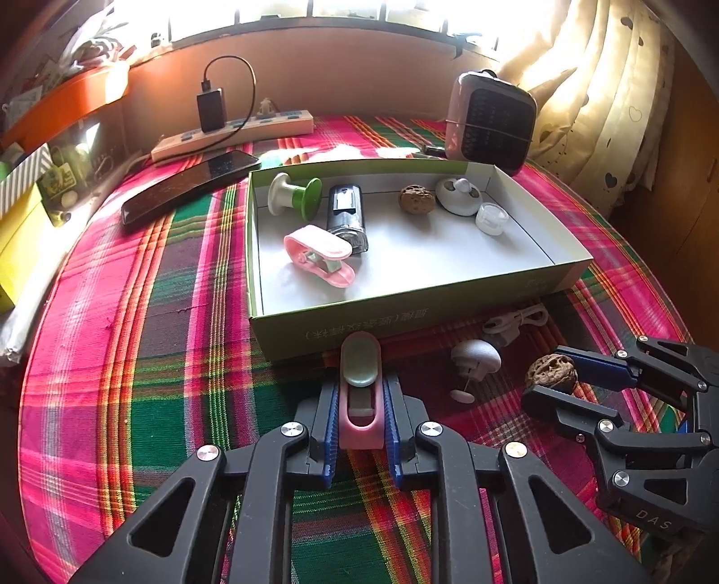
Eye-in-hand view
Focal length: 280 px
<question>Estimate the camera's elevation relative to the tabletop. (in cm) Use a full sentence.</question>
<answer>The lens's height over the tabletop is 12.4 centimeters.</answer>
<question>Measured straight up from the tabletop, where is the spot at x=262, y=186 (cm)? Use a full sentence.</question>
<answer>Measured up from the tabletop, the spot at x=262, y=186 is at 2.2 centimeters.</answer>
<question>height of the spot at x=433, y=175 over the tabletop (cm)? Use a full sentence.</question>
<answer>Relative to the tabletop, the height of the spot at x=433, y=175 is 2.2 centimeters.</answer>
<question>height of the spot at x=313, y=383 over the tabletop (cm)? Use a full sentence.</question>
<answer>Relative to the tabletop, the height of the spot at x=313, y=383 is 0.0 centimeters.</answer>
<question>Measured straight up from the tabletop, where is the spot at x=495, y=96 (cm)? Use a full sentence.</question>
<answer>Measured up from the tabletop, the spot at x=495, y=96 is at 10.9 centimeters.</answer>
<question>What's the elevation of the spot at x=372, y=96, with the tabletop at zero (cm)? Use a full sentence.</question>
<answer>Relative to the tabletop, the height of the spot at x=372, y=96 is 3.8 centimeters.</answer>
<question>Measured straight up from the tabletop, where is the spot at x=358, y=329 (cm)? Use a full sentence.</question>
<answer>Relative to the tabletop, the height of the spot at x=358, y=329 is 1.8 centimeters.</answer>
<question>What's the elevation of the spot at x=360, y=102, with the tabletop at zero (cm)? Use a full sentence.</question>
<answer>Relative to the tabletop, the height of the spot at x=360, y=102 is 2.4 centimeters.</answer>
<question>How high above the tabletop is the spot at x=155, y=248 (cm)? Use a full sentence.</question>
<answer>The spot at x=155, y=248 is 0.0 centimeters above the tabletop.</answer>
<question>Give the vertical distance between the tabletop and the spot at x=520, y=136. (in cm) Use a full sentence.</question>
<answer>The spot at x=520, y=136 is 7.0 centimeters above the tabletop.</answer>
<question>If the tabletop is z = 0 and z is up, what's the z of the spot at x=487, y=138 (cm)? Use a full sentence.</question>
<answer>The spot at x=487, y=138 is 5.2 centimeters above the tabletop.</answer>
